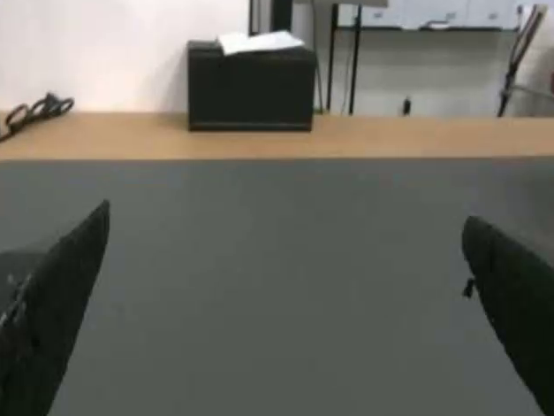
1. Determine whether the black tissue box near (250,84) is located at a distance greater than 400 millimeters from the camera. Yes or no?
yes
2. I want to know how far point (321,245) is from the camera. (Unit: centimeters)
37.7 centimeters
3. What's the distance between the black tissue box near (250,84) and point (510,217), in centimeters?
36.9 centimeters
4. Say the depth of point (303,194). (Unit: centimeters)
46.9 centimeters
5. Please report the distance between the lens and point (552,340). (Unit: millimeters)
91 millimeters
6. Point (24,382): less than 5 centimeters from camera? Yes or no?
no
